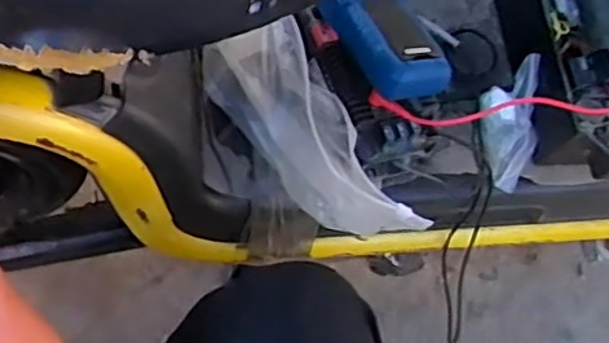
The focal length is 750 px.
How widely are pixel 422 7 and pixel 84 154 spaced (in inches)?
14.22

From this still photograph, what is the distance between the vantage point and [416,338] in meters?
0.956

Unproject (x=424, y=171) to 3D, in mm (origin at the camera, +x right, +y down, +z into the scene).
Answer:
(99, 0, 642)

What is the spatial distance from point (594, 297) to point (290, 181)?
20.90 inches

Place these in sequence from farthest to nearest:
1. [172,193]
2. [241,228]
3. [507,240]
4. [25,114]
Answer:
[507,240]
[241,228]
[172,193]
[25,114]

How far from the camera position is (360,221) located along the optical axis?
1.876 feet

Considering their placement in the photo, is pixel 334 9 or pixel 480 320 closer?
pixel 334 9

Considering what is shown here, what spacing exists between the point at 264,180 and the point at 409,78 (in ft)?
0.482

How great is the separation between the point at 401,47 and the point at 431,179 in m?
0.128

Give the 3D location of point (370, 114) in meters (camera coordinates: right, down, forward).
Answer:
(0.051, -0.045, 0.598)

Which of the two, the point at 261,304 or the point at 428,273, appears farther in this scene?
the point at 428,273

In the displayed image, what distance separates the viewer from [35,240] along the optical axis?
2.345 feet

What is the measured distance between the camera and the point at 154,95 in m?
0.497

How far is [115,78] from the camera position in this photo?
0.464m

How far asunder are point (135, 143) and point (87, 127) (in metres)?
0.041

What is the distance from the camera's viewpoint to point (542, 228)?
72.9 cm

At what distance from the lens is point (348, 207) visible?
1.847 ft

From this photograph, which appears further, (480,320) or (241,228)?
(480,320)

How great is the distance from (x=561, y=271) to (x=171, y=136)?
63.5 cm

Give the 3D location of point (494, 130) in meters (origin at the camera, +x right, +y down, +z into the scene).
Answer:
(0.157, -0.035, 0.646)

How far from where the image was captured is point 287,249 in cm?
68.8

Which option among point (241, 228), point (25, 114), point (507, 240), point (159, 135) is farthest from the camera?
point (507, 240)

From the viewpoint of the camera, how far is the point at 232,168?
61.5 centimetres
